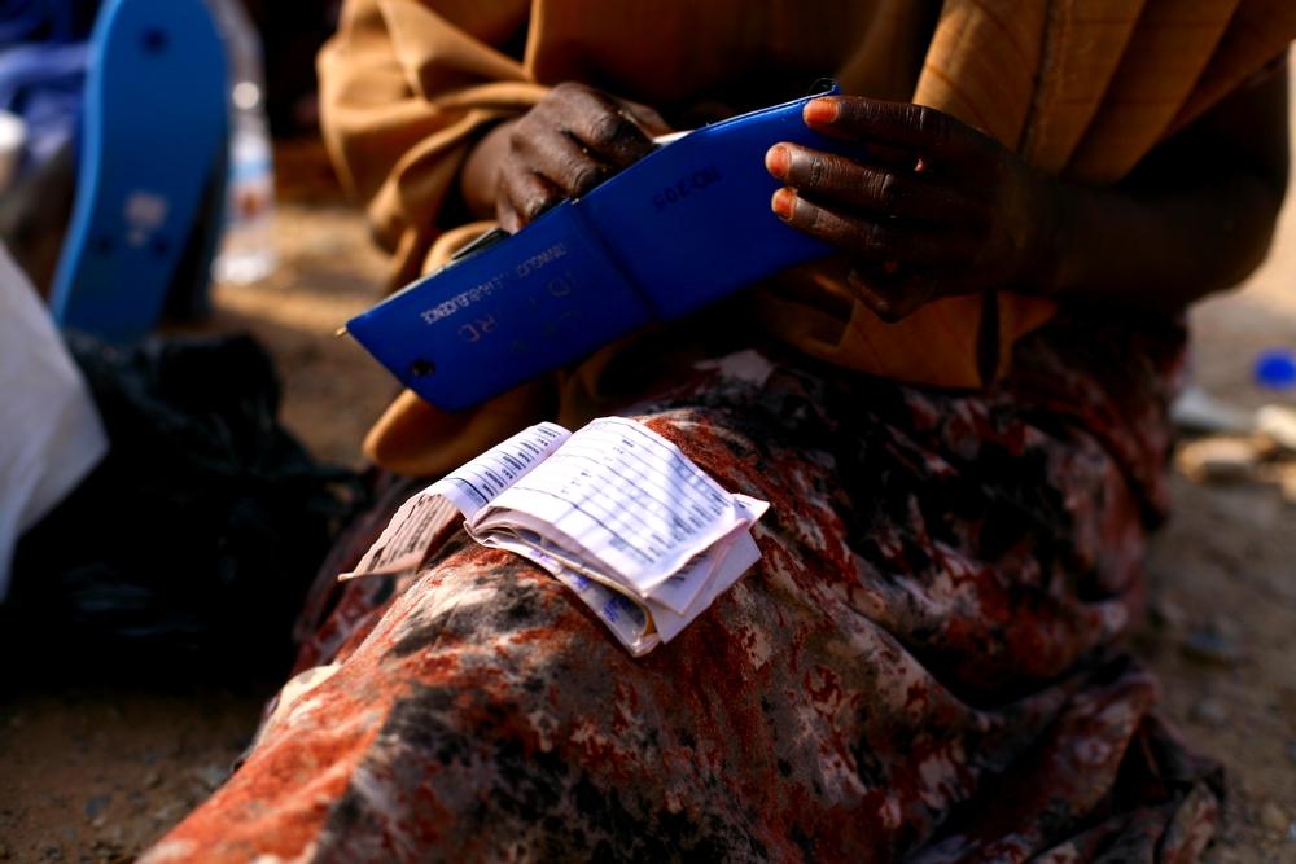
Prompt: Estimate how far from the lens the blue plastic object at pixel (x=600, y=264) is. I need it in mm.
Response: Relative to the camera, the blue plastic object at pixel (x=600, y=264) sits at a depth of 898mm.

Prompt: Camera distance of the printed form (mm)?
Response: From the viewpoint of this photo, the printed form is 782mm away.

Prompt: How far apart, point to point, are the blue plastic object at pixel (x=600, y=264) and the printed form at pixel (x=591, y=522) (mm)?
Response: The vector from the blue plastic object at pixel (x=600, y=264) to the printed form at pixel (x=591, y=522) has a length of 161mm.

